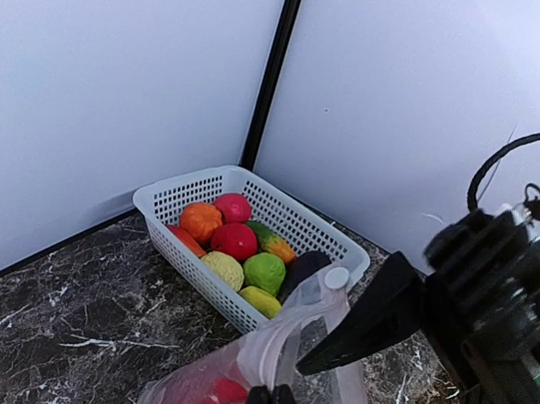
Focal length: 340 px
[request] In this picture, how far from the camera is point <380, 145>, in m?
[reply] 0.790 meters.
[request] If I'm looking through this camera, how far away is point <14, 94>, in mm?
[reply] Roughly 367 millimeters from the viewpoint.
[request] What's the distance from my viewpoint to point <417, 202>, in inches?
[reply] That's 30.7 inches.
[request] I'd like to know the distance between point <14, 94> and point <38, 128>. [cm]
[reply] My estimate is 7.1 centimeters.
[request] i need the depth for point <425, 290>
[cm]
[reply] Maybe 16.5 centimeters.
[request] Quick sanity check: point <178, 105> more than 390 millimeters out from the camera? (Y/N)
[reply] Y
